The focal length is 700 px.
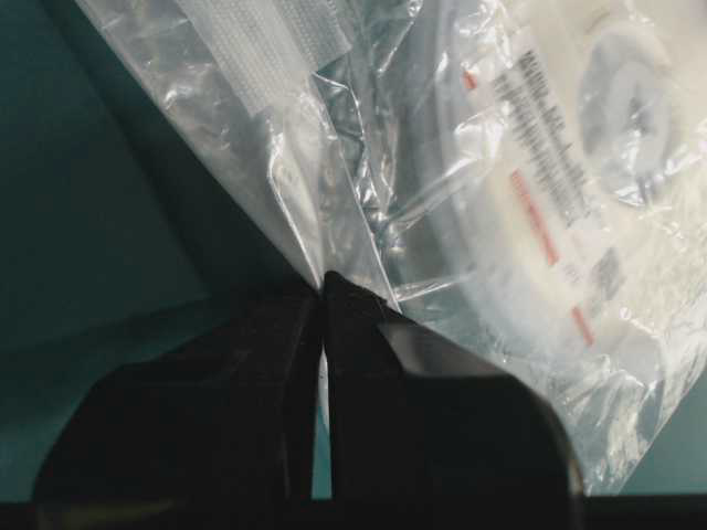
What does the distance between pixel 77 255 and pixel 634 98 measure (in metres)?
0.160

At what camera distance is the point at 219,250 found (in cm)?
13.0

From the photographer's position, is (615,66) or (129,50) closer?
(129,50)

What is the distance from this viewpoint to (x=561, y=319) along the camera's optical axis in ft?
0.630

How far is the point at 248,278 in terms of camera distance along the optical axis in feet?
0.472

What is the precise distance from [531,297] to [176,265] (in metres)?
0.101

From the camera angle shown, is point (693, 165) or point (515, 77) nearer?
point (515, 77)

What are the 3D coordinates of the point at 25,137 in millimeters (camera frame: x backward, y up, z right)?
(-109, 19, -49)

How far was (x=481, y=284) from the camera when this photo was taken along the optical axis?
179 mm

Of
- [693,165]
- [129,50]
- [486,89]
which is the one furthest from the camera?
[693,165]

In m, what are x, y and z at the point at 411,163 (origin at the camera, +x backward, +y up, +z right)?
(-0.170, 0.023, 0.017)

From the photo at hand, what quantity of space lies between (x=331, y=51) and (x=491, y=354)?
3.38 inches

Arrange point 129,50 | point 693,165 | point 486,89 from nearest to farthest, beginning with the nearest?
1. point 129,50
2. point 486,89
3. point 693,165

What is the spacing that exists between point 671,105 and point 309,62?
4.73 inches

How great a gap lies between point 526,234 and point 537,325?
2.5 cm

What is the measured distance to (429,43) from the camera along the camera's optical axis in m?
0.169

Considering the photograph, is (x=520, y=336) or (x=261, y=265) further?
(x=520, y=336)

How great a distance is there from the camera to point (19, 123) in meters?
0.108

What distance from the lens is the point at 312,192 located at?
0.522 feet

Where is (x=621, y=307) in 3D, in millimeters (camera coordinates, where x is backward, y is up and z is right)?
(-205, -14, 82)

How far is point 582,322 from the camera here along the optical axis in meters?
0.196

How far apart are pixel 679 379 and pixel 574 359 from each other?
0.051 meters

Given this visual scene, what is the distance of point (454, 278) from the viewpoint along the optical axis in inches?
6.89
